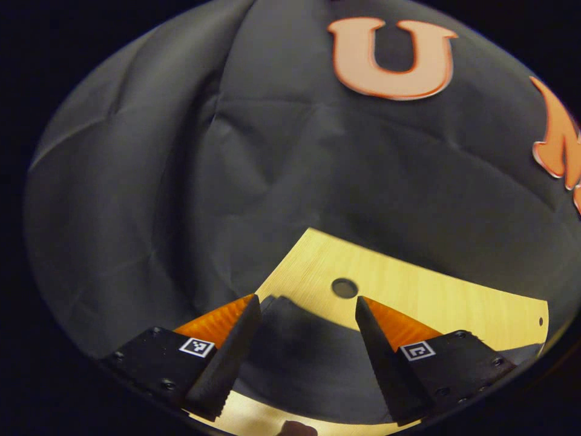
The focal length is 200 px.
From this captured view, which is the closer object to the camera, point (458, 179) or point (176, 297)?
point (458, 179)

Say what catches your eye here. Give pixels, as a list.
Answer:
- jeans [302,357]
- black wall cloth [166,181]
- wooden table [438,303]

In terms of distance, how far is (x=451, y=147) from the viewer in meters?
0.245

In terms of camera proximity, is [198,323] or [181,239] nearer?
[198,323]

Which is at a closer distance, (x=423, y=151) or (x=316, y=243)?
(x=423, y=151)

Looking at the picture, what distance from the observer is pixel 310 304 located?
307 millimetres

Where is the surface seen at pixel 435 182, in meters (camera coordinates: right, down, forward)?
(0.282, -0.083, 0.298)

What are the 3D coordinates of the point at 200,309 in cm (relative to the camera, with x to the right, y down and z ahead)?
(-40.0, 43.7, 68.7)

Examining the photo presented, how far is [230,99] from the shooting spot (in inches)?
16.38

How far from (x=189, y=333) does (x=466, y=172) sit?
461 millimetres

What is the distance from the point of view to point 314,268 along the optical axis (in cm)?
38.1

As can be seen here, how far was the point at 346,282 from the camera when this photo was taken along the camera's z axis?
13.91 inches

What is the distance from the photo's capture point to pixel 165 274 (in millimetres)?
515

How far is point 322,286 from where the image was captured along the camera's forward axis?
343 millimetres

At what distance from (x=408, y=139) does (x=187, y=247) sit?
67.7 cm

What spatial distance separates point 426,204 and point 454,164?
0.383ft

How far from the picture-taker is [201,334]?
0.275ft

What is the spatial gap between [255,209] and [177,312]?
580 mm
